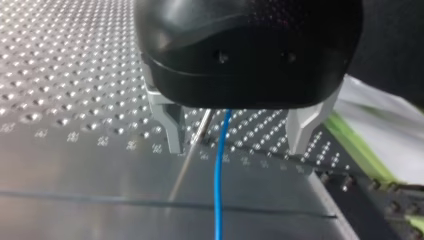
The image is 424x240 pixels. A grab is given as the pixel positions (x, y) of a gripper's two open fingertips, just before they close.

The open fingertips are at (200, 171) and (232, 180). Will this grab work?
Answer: Yes

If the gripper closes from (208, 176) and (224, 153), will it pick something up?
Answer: No

